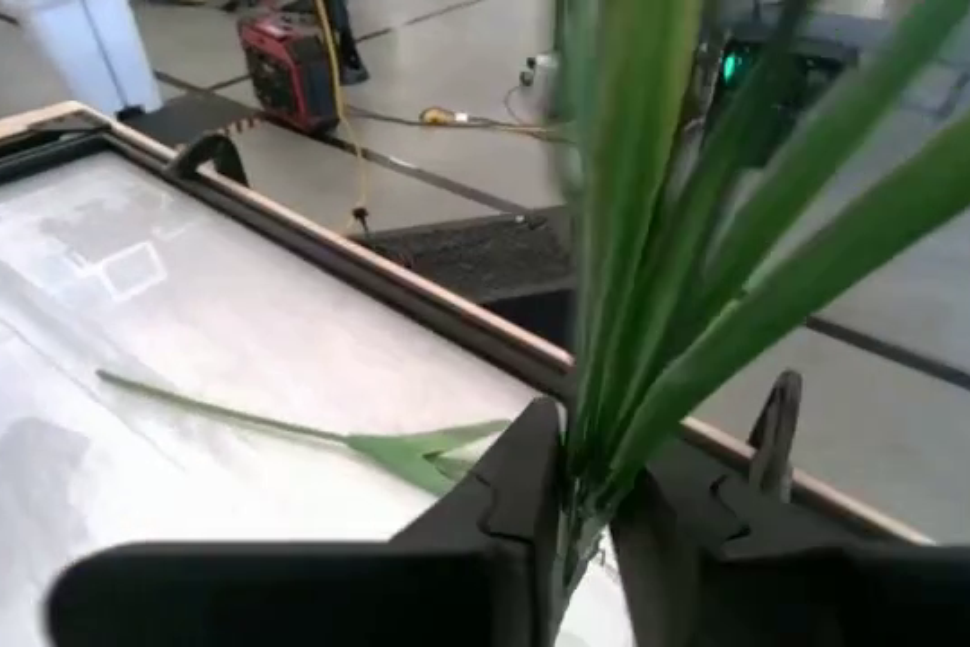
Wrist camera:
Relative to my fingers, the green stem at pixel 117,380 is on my left.
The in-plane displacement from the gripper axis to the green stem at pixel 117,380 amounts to 0.292 meters to the left and 0.117 meters down.
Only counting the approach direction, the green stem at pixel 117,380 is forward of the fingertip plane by 0.261 meters.
